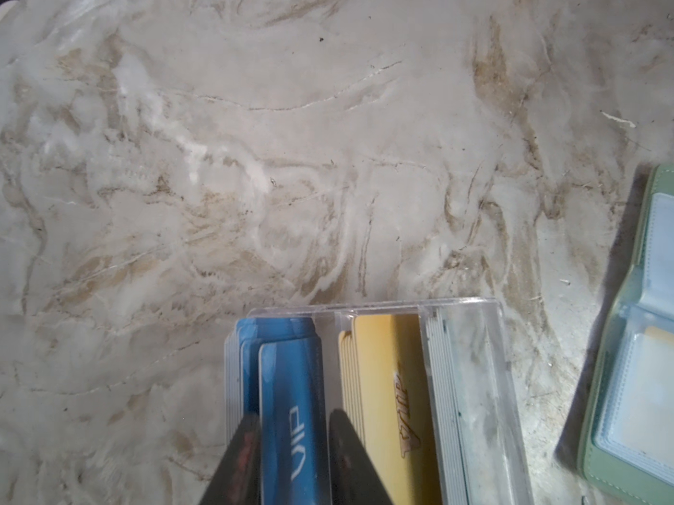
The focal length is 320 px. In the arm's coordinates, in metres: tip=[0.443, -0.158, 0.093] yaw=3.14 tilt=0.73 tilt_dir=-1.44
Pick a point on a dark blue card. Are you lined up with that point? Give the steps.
Dark blue card: pixel (291, 379)
Spot straight below the gripper: (291, 433)
Error right in the picture ≈ 0.000 m
Error up in the picture ≈ 0.014 m
Picture right, in the arm's axes = (cos(yaw), sin(yaw)) = (cos(3.14), sin(3.14)) = (-1.000, 0.002)
Picture up, in the arm's axes = (-sin(yaw), cos(yaw)) = (-0.002, -1.000)
Move = error right * picture right + error up * picture up = 0.000 * (-1.000, 0.002) + 0.014 * (-0.002, -1.000) = (0.000, -0.014) m
Goal = tip + move = (0.443, -0.158) + (0.000, -0.014) = (0.443, -0.172) m
Length of the move = sqrt(0.000^2 + (-0.014)^2) = 0.014 m
Lined up (within 0.02 m)? 0.014 < 0.02, so yes
